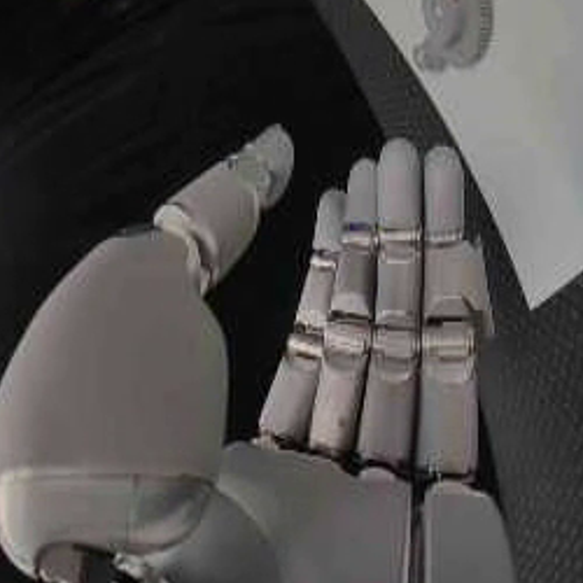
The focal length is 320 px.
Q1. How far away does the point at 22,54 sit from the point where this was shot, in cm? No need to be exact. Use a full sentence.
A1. The distance from the camera to the point at 22,54 is 105 centimeters.

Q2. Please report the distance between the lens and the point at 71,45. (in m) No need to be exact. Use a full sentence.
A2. The point at 71,45 is at a depth of 1.20 meters.

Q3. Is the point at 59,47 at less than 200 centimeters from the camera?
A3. yes

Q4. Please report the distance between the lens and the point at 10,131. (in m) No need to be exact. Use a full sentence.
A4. Along the camera's viewing axis, the point at 10,131 is 1.20 meters out.

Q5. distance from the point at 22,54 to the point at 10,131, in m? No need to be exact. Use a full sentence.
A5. The straight-line distance between the point at 22,54 and the point at 10,131 is 0.36 meters.

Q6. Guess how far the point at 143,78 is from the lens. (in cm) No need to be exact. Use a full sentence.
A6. The point at 143,78 sits 127 centimeters from the camera.

